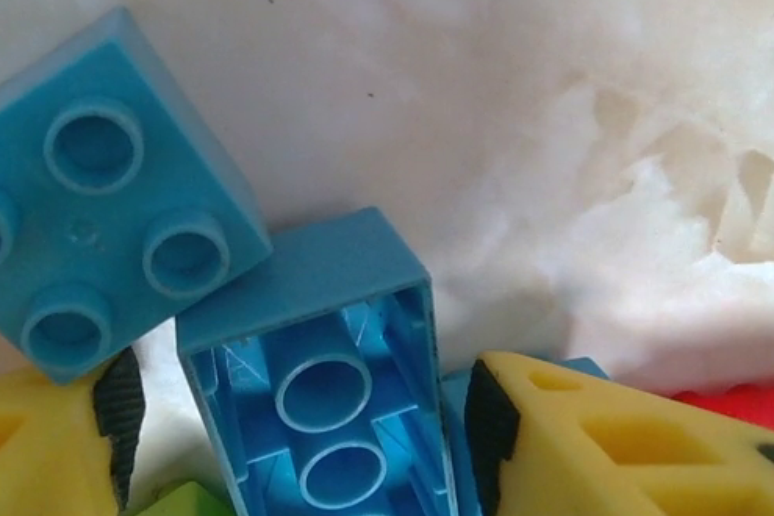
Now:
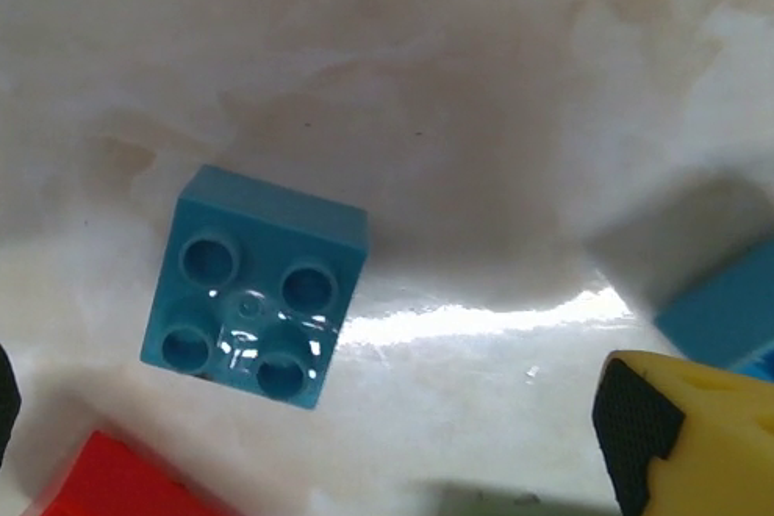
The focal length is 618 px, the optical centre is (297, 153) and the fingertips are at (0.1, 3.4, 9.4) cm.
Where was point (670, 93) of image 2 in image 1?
[576, 203]
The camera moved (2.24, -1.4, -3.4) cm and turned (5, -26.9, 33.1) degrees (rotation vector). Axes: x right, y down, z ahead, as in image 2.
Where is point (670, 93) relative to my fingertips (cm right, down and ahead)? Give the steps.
In image 1: (576, 203)
Lens distortion: small
Corrected for the turn = (576, 203) rotated by (-5, 26.9, -33.1) degrees = (1032, -51)
Parallax in x = 1032 − 670 = 362 px
Pixels from centre = 1032 − 297 = 735 px
Depth = (focal length × move right − pixels from centre × move ahead) ÷ parallax = (618 × 2.24 − 735 × (-3.4)) ÷ 362 = (1384.32 − (-2499)) ÷ 362 = 3883.32 ÷ 362 = 10.7 cm
Right of the camera = (x − centre x) × depth ÷ focal length = (670 − 297) × 10.7 ÷ 618 = 6.5 cm
Down from the camera = (y − centre y) × depth ÷ focal length = (93 − 153) × 10.7 ÷ 618 = -1.0 cm
From the fingertips = (right, down, depth) − fingertips = (6.5, -1.0, 10.7) − (0.1, 3.4, 9.4) = (6.4, -4.4, 1.3) cm
Between the fingers? no
